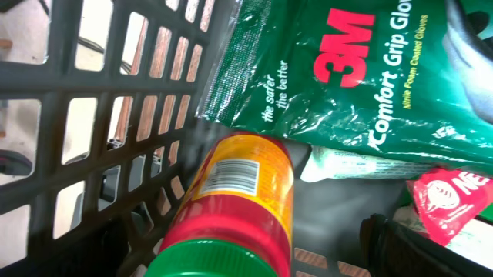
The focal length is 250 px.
**How far apart are the jaw tips and the green-lidded jar at x=225, y=255?**
around 2.6 centimetres

**Give me the range from the camera to the red packet at x=452, y=193.**
around 13.0 centimetres

**how much left or right till im lined up with the red packet at x=452, y=193**
right: 10.8 centimetres

